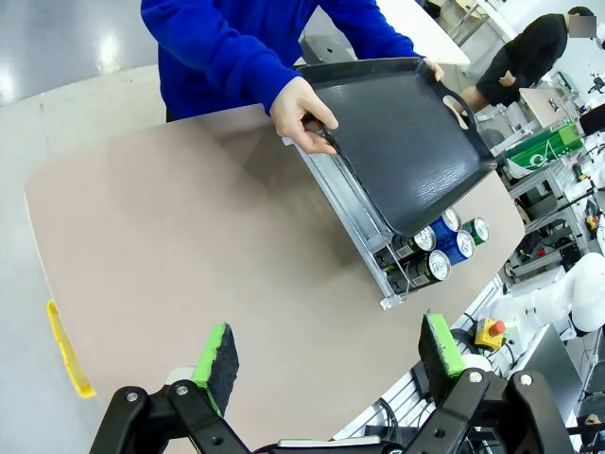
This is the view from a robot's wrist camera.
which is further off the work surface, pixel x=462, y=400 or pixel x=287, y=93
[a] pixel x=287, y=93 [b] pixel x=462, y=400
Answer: [b] pixel x=462, y=400
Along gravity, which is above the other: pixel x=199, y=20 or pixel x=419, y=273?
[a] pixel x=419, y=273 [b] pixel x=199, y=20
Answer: [b] pixel x=199, y=20
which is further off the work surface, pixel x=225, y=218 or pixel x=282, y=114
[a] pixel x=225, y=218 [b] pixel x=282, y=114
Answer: [b] pixel x=282, y=114
